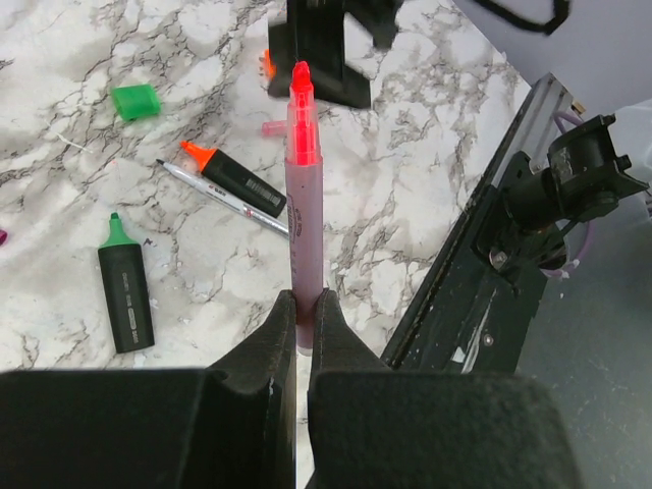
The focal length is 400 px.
Compare the depth of the thin pink pen located at x=304, y=163 and the green cap located at x=137, y=101. Which is farther? Tell me briefly.
That's the green cap.
Can I get the width of the thin pink pen located at x=304, y=163 in centimetres? Tell me briefly.
About 1.1 centimeters across.
Depth of the grey pen located at x=200, y=183 from the viewer in centimetres? Tell me briefly.
Depth: 32.6 centimeters.
Could you work out the distance between the orange-tipped marker located at x=218, y=167 and the green cap located at x=137, y=101 in centimetres? Tell me briefly.
8.2 centimeters or so.
What is the maximum extent of the green-tipped marker located at x=120, y=254 in centimetres? Tell me briefly.
Around 9.9 centimeters, longest side.
Estimate the camera's range to the green-tipped marker located at x=120, y=254. Use centimetres. Tell me briefly.
Somewhere near 27.4 centimeters.
how long is the thing, the thin pink pen located at x=304, y=163
Use centimetres. Tell me briefly.
Looks like 8.2 centimeters.
will need to grip the orange-tipped marker located at x=218, y=167, how wide is it
Use centimetres. Tell me briefly.
It measures about 2.5 centimeters.
